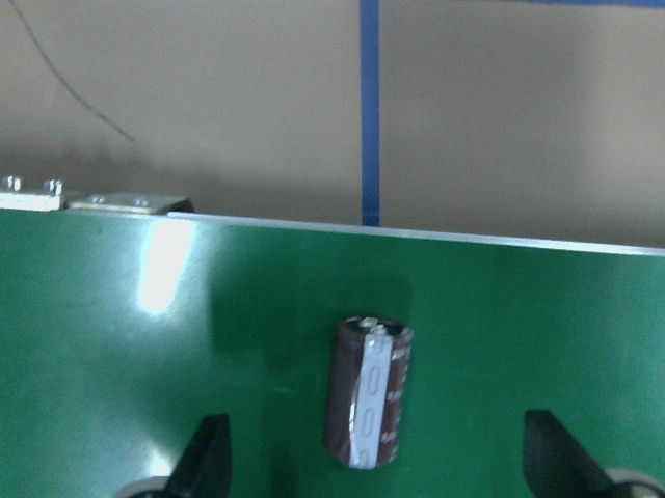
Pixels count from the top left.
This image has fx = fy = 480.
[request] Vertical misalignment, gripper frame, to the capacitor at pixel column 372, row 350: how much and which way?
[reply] Up: 0.7 in.
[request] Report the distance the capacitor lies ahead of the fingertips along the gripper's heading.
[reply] Approximately 1.0 in.
